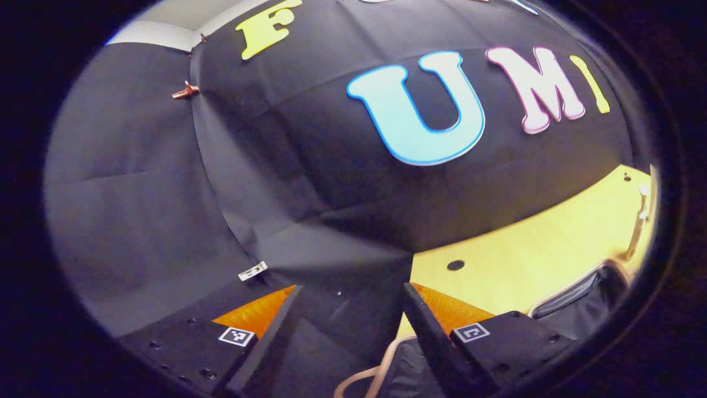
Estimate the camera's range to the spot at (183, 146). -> The spot at (183, 146) sits about 0.494m away.
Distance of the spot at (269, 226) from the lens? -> The spot at (269, 226) sits about 0.566m away.
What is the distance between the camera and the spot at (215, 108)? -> Looks like 0.519m.
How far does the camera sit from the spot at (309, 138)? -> I'd say 0.520m.
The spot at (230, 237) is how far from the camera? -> 0.539m from the camera.
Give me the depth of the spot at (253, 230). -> It's 0.553m away.
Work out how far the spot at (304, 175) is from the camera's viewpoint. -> Its depth is about 0.565m.
